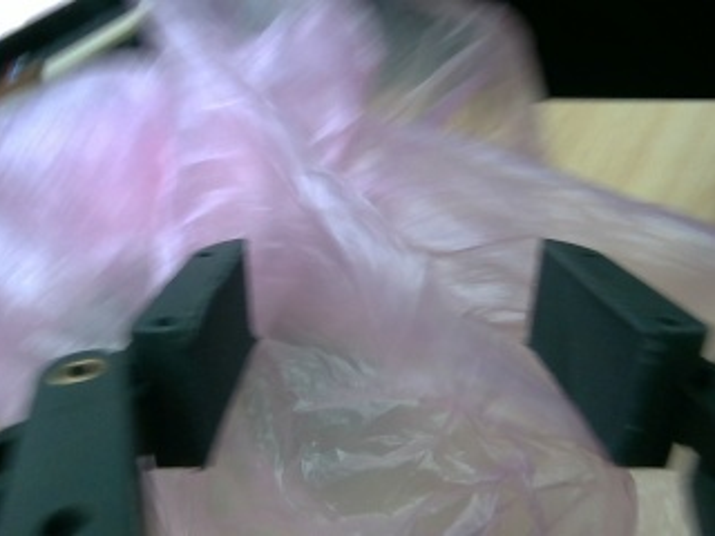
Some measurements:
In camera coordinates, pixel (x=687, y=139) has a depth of 36.9 centimetres.
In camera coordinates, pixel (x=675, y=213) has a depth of 31.9 centimetres.
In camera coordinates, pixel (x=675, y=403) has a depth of 7.2 centimetres.
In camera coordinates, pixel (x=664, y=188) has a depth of 34.4 centimetres.
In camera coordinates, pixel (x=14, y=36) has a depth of 159.6 centimetres.
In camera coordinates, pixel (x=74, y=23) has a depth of 169.8 centimetres.
